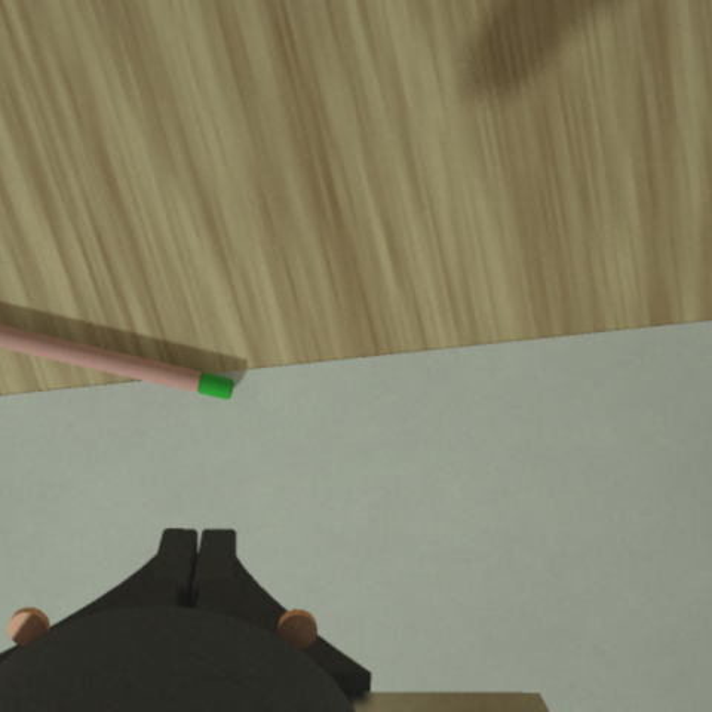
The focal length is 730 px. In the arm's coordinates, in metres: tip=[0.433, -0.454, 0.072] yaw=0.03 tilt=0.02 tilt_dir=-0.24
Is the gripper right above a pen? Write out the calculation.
Pen: at (67, 352)
Spot straight below the gripper: (217, 411)
Gap right in the picture ≈ -0.047 m
Gap up in the picture ≈ 0.021 m
Picture right, in the arm's axes = (cos(yaw), sin(yaw)) = (cos(0.03), sin(0.03)) = (1.000, 0.030)
Picture up, in the arm's axes = (-sin(yaw), cos(yaw)) = (-0.030, 1.000)
Move = gap right · picture right + gap up · picture up = -0.047 · (1.000, 0.030) + 0.021 · (-0.030, 1.000) = (-0.048, 0.020) m
Goal = tip + move = (0.433, -0.454) + (-0.048, 0.020) = (0.385, -0.434) m
Length of the move = √((-0.048)² + 0.020²) = 0.052 m
Lined up (within 0.02 m)? 0.052 ≥ 0.02, so no
